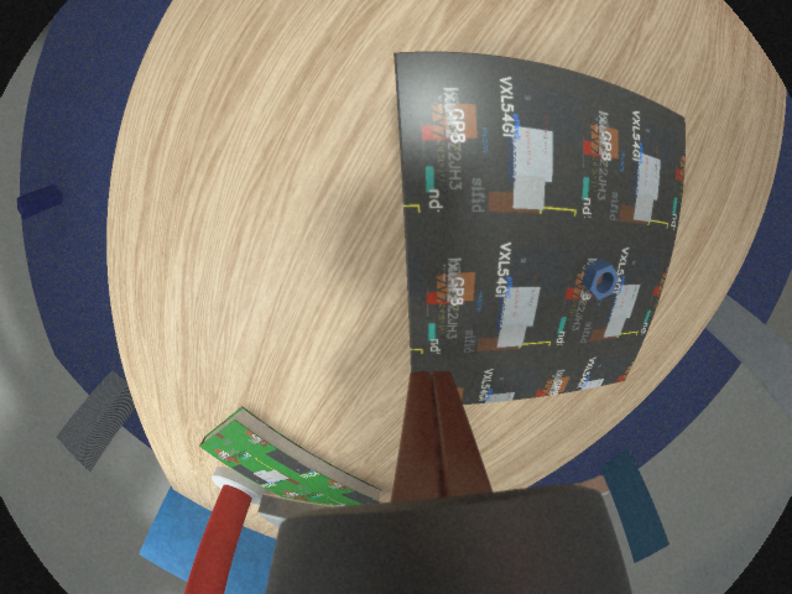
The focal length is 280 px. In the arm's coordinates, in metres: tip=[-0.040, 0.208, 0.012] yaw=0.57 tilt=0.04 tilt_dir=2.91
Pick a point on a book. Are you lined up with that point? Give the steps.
Book: at (282, 463)
Where the gripper would land: (427, 355)
Offset right in the image ≈ -0.128 m
Offset up in the image ≈ -0.175 m
Image right, in the arm's axes = (cos(yaw), sin(yaw)) = (cos(0.57), sin(0.57)) = (0.842, 0.540)
Image up, in the arm's axes = (-sin(yaw), cos(yaw)) = (-0.540, 0.842)
Move = offset right × image right + offset up × image up = -0.128 × (0.842, 0.540) + (-0.175) × (-0.540, 0.842) = (-0.013, -0.216) m
Goal = tip + move = (-0.040, 0.208) + (-0.013, -0.216) = (-0.053, -0.008) m
Length of the move = √((-0.013)² + (-0.216)²) = 0.216 m
Lined up (within 0.02 m)? 0.216 ≥ 0.02, so no
